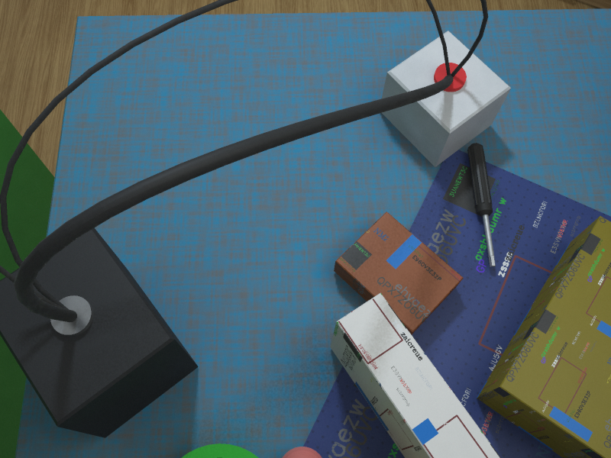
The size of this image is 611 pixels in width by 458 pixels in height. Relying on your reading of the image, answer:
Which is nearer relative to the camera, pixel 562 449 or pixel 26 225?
pixel 562 449

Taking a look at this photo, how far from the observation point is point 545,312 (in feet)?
1.57

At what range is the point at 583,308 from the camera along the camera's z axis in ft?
1.57

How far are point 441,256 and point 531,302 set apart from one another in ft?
0.29

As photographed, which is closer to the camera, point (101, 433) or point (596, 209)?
point (101, 433)

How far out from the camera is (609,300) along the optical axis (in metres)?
0.48

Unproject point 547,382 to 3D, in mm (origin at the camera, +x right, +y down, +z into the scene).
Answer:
(179, 114, 458)

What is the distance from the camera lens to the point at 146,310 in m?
0.43

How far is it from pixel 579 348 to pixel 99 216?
0.37 m

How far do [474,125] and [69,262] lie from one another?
0.37 m

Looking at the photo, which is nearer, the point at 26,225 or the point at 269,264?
the point at 269,264

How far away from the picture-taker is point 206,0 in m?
1.64

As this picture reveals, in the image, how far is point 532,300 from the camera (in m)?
0.55

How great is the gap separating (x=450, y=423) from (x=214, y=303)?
22.9cm

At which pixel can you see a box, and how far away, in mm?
(397, 271), 529 mm

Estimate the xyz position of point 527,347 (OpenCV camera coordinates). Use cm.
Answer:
(16.8, 9.0, 46.8)

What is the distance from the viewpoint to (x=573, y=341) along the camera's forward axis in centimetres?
47.0

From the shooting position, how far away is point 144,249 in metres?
0.57
